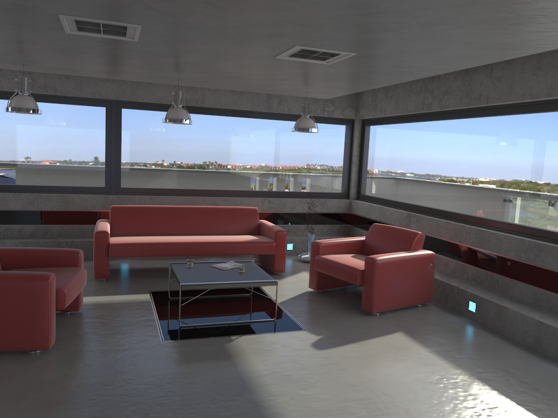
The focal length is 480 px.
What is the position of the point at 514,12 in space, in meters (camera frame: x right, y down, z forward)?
(1.38, -1.15, 2.83)

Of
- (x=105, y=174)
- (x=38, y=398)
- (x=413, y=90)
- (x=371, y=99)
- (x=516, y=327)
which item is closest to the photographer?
(x=38, y=398)

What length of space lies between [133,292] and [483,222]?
173 inches

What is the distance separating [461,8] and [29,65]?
16.2 feet

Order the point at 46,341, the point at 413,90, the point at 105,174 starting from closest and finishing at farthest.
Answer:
the point at 46,341 < the point at 413,90 < the point at 105,174

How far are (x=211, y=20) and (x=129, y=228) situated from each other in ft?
14.1

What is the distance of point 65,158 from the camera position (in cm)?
751

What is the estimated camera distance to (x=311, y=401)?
11.3ft

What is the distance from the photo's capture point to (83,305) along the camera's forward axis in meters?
5.28

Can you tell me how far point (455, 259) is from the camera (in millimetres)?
6283

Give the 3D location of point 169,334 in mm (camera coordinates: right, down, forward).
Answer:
(-1036, 1190, 4559)

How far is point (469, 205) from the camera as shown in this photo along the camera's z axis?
20.7 feet

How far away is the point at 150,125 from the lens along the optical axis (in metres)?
7.86

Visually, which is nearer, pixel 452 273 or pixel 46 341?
pixel 46 341

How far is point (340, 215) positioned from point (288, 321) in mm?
4198

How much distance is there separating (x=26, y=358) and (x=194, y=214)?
3.66m

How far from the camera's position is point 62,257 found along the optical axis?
486 cm

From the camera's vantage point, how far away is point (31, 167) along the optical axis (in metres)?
7.37

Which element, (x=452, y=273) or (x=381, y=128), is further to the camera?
(x=381, y=128)

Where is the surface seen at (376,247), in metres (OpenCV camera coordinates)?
(1.27, 0.50, 6.27)

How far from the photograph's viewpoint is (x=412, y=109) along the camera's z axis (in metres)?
7.22

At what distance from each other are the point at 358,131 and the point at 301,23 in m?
5.77
